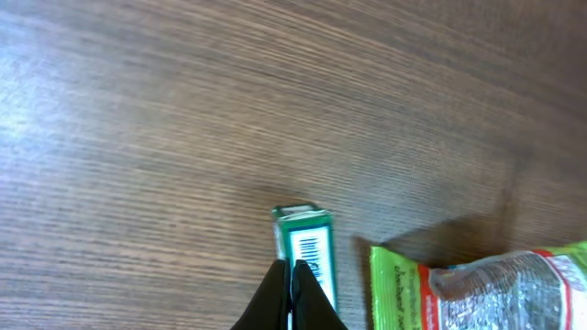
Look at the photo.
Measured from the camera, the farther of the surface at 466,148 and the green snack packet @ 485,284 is the surface at 466,148.
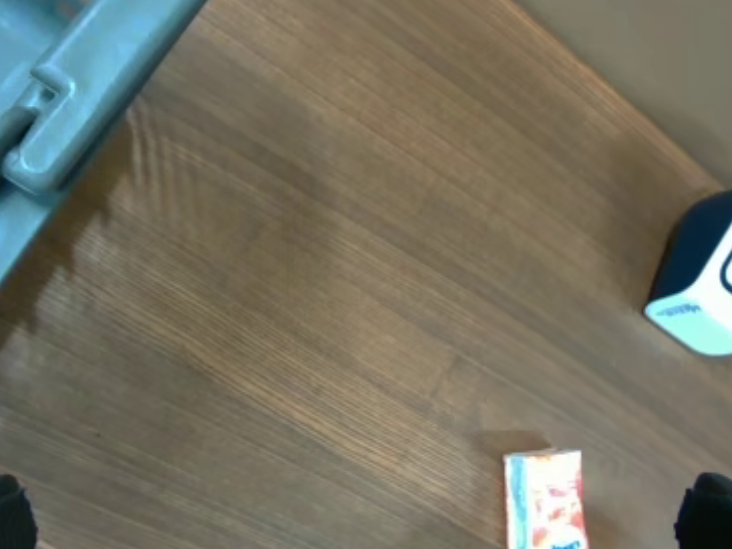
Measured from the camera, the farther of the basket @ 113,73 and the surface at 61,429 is the surface at 61,429.
